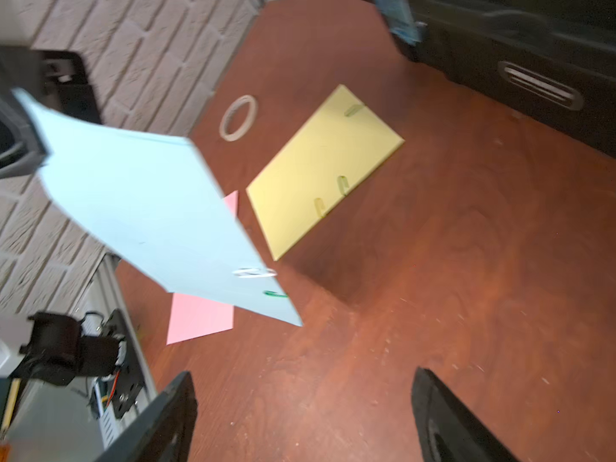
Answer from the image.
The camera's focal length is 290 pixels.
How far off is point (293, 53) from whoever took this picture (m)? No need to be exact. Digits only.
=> 0.50
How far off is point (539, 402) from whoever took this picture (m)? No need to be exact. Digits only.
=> 0.19
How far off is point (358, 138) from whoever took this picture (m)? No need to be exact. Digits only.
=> 0.35
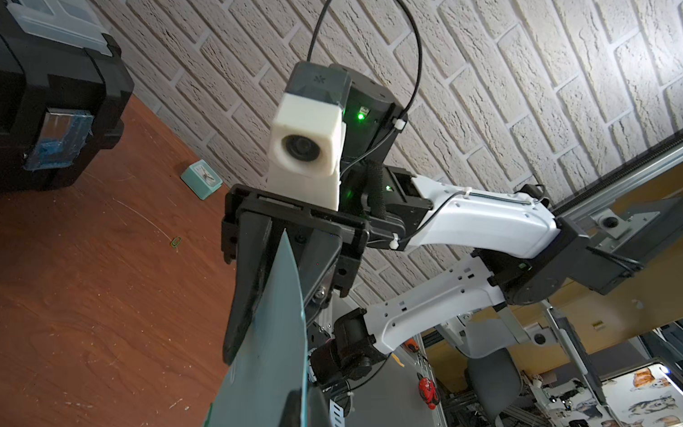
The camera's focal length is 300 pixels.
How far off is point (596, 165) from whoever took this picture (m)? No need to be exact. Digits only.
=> 0.70
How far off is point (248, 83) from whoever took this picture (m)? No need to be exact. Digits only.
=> 0.62
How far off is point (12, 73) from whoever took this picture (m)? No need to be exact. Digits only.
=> 0.21
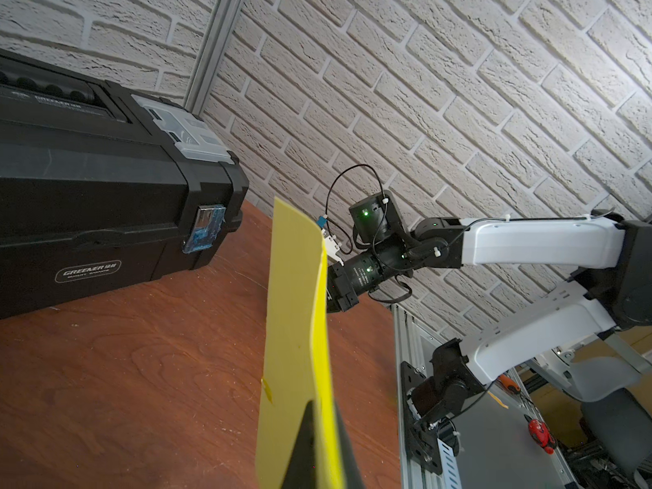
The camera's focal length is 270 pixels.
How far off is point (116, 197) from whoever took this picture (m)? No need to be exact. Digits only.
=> 0.27
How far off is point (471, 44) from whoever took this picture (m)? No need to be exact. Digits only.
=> 0.56
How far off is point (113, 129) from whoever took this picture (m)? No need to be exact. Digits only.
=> 0.28
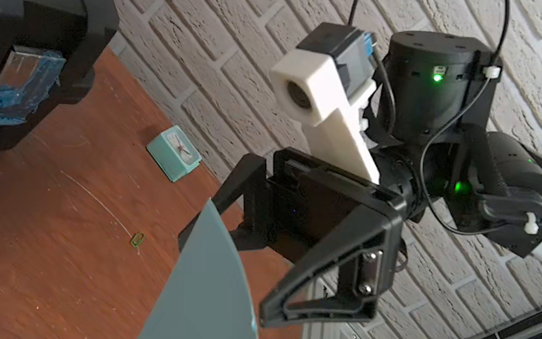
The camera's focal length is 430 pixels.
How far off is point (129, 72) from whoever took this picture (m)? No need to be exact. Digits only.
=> 0.66
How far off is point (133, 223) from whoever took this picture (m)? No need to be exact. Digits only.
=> 0.49
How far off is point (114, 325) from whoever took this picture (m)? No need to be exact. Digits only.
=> 0.39
